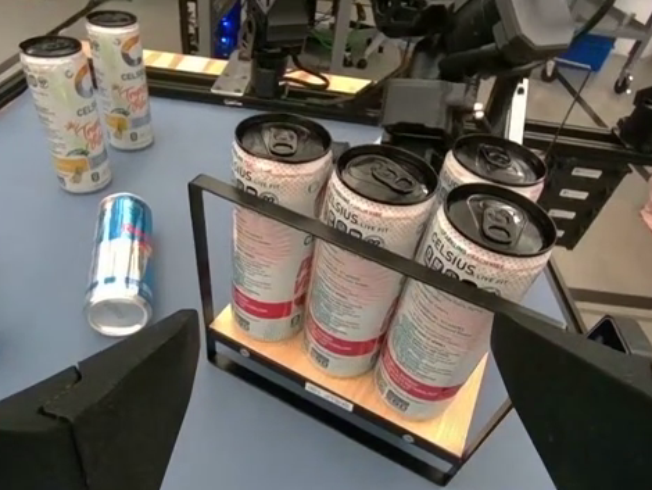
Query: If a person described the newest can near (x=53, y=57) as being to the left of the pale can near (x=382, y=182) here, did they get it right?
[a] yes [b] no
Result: [a] yes
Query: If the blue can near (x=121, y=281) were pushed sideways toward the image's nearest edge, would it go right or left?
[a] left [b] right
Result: [a] left
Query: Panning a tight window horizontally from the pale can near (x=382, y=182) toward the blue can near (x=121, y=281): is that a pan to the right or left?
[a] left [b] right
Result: [a] left
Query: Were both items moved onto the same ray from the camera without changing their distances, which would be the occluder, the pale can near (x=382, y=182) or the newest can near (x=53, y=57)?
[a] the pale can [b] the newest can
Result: [a] the pale can
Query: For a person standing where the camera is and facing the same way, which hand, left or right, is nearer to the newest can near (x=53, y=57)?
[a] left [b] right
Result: [a] left
